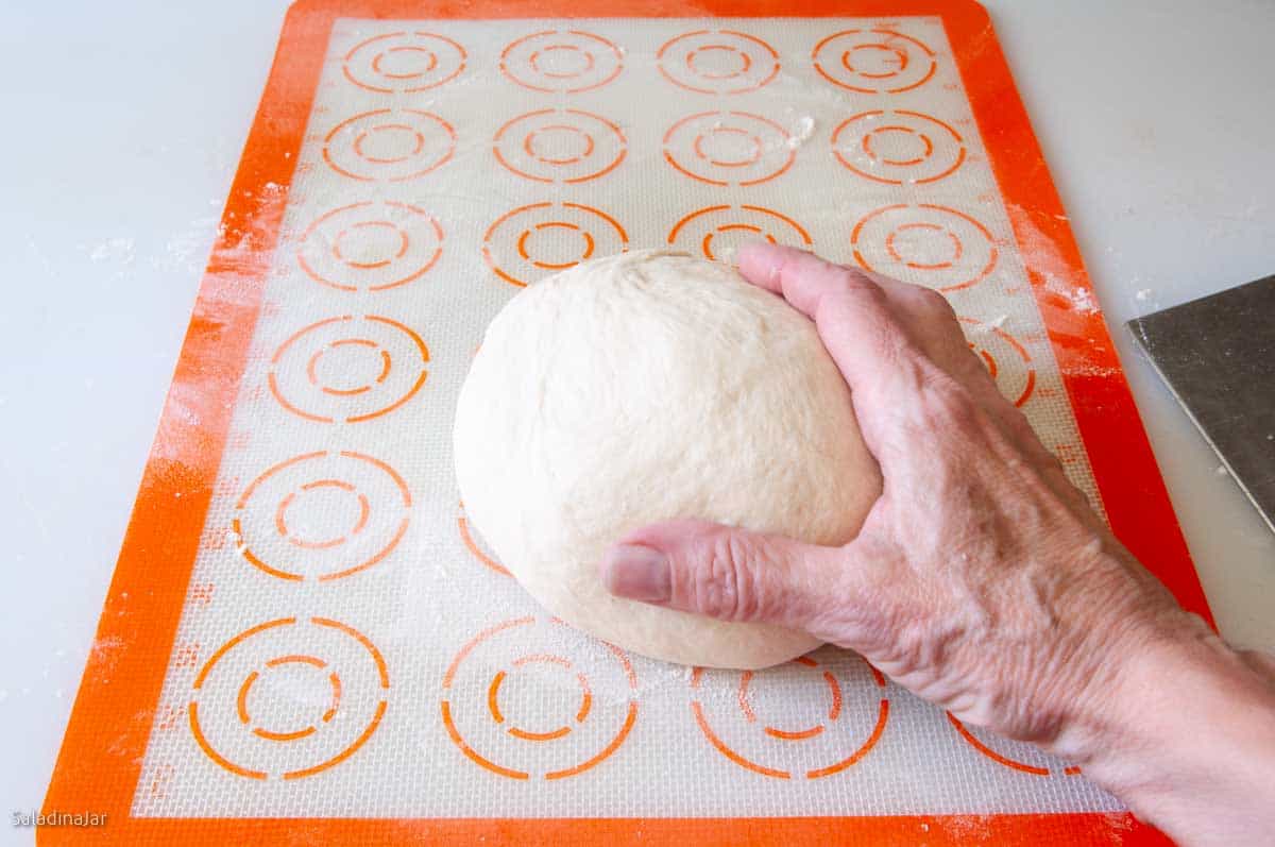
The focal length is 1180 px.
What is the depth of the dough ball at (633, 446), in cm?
28.8
